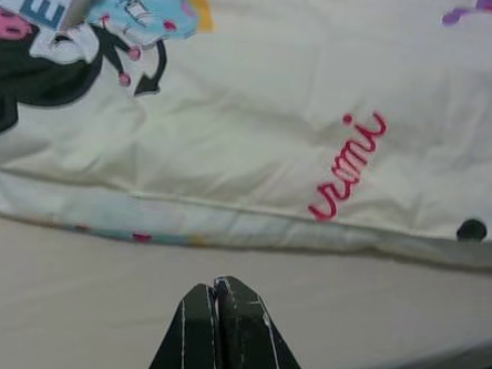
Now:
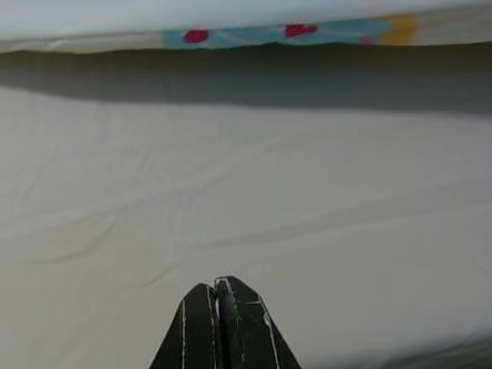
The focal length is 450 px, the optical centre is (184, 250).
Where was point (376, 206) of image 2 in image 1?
hidden
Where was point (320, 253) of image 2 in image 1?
hidden
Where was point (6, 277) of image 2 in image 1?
out of view
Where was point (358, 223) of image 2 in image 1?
hidden
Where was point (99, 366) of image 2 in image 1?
out of view
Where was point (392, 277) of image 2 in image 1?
hidden
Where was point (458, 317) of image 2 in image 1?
out of view
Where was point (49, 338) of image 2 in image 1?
out of view
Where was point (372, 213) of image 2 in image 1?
hidden
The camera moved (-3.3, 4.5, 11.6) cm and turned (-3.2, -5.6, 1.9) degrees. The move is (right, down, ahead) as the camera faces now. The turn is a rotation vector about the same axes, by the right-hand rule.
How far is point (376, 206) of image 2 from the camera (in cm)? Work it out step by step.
In image 1: hidden, so can't triangulate
Estimated depth ≈ 22.5 cm
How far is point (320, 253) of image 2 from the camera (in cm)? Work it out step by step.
In image 1: hidden, so can't triangulate
Estimated depth ≈ 22.2 cm
